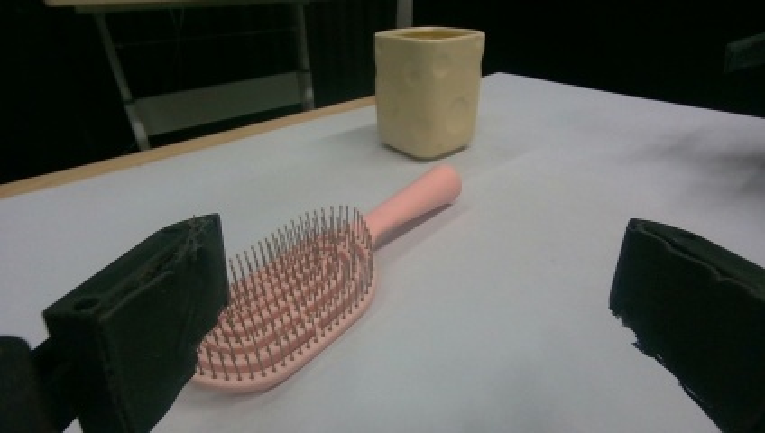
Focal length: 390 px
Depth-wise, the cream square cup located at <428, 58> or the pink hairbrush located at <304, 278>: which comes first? The pink hairbrush.
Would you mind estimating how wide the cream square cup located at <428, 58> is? Roughly 98 mm.
